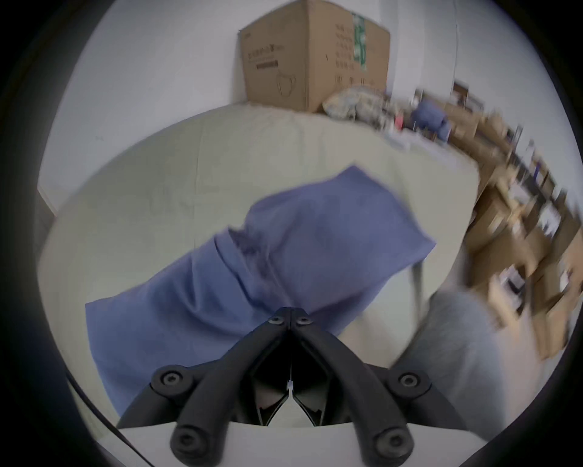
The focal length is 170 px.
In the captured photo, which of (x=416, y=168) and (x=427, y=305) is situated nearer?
(x=427, y=305)

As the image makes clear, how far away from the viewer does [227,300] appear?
0.134m

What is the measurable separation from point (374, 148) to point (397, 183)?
0.480 feet

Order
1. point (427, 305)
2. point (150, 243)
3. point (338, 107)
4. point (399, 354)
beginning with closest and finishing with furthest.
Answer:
point (399, 354) → point (427, 305) → point (150, 243) → point (338, 107)

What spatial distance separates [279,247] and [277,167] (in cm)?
16.7

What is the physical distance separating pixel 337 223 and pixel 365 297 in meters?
0.090

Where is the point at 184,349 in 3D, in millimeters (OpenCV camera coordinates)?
(-95, 102, 110)

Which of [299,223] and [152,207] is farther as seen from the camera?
[152,207]

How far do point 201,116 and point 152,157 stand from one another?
0.447 meters

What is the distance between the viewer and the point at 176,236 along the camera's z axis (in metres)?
0.191

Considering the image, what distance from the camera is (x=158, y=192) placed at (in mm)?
251

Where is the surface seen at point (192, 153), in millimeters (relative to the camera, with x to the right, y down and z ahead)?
(-239, -192, 340)

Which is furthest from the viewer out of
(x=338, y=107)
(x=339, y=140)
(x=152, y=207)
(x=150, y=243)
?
(x=338, y=107)

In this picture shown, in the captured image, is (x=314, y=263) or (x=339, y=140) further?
(x=339, y=140)

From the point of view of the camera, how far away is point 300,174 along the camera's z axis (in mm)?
268

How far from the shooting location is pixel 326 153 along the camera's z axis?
0.318 m

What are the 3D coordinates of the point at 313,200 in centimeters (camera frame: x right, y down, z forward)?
(2.7, -4.3, 21.4)

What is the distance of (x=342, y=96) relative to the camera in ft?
1.582

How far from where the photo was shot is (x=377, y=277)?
154 mm

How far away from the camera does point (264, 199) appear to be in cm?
22.6

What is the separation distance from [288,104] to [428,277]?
2.462 ft

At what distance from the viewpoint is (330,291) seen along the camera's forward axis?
0.147m
